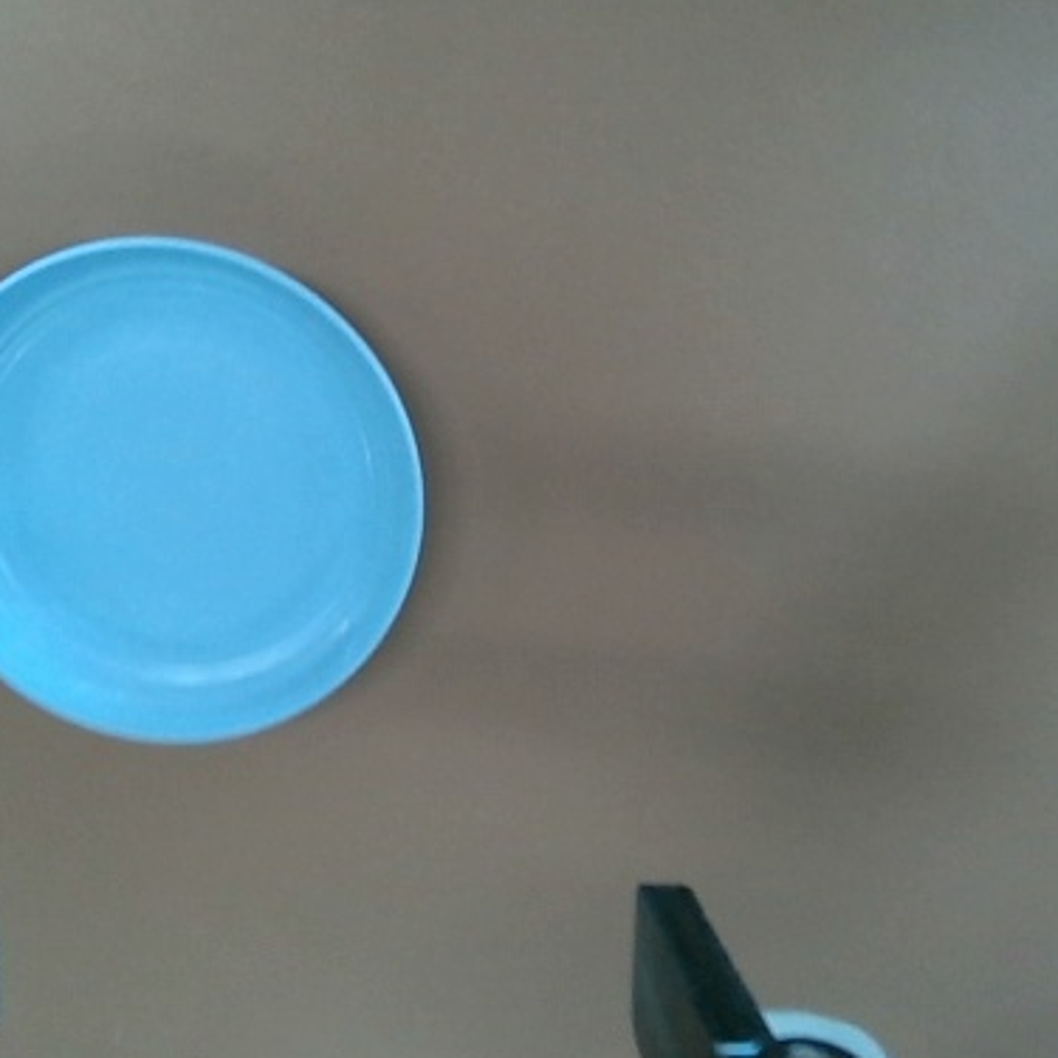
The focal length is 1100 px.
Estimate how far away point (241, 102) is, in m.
0.40
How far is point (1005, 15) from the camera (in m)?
0.39
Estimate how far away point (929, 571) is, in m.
0.45
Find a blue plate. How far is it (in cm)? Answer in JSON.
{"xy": [159, 466], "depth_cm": 43.5}
